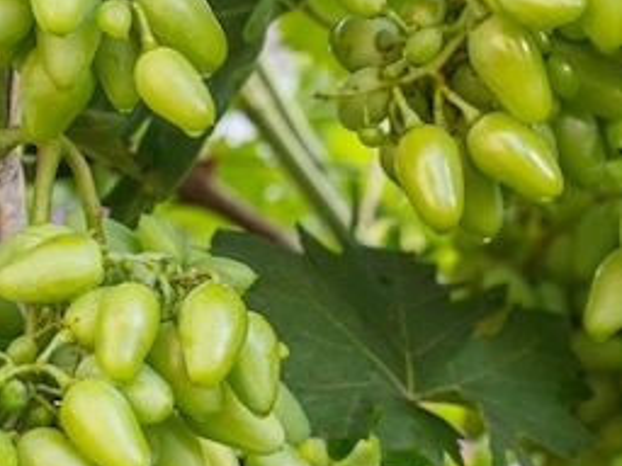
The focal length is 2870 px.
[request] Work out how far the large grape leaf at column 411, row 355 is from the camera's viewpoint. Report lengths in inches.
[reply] ~36.9 inches
